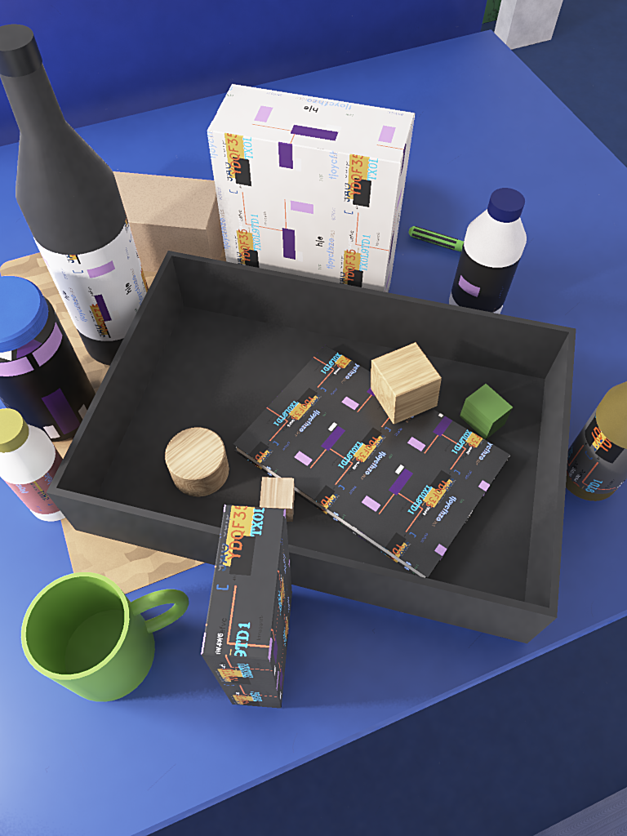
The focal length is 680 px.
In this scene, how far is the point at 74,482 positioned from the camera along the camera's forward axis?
1.777 ft

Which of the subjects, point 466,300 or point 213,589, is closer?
point 213,589

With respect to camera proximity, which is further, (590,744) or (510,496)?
(590,744)

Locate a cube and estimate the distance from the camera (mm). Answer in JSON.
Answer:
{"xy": [405, 383], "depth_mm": 579}

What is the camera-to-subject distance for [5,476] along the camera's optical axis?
0.508 meters

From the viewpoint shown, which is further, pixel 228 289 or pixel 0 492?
pixel 228 289

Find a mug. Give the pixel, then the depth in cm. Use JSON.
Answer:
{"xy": [91, 632], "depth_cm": 52.8}

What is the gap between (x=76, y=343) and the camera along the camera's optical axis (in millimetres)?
679

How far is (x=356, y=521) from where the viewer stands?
56.3cm

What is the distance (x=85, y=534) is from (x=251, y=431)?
0.543 ft

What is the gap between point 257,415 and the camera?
0.632 m

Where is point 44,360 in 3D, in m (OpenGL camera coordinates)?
(-0.210, 0.045, -0.528)

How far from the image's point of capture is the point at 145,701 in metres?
0.506

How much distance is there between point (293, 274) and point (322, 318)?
5.7 cm

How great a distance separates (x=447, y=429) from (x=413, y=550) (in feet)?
0.398

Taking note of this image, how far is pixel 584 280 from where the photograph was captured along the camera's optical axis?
726 millimetres

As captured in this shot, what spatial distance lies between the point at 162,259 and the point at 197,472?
0.265 metres

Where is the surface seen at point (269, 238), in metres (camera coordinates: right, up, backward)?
(-0.040, 0.164, -0.618)

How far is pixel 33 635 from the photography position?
0.458 m
